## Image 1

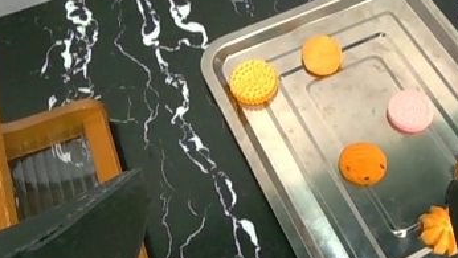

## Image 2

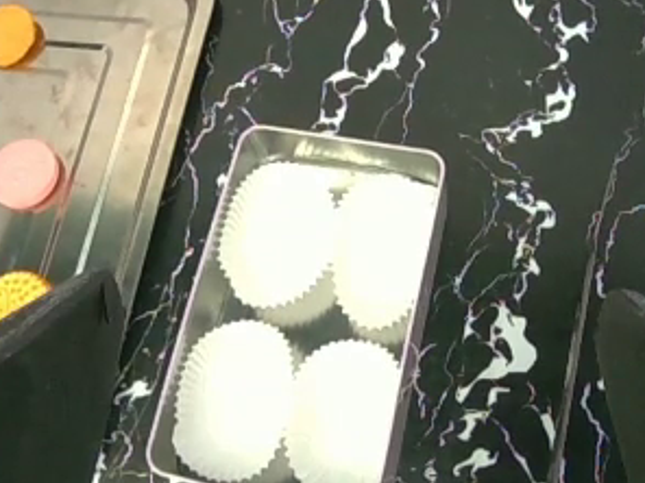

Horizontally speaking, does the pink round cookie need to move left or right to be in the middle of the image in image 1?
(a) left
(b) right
a
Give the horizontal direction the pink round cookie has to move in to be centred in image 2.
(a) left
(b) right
b
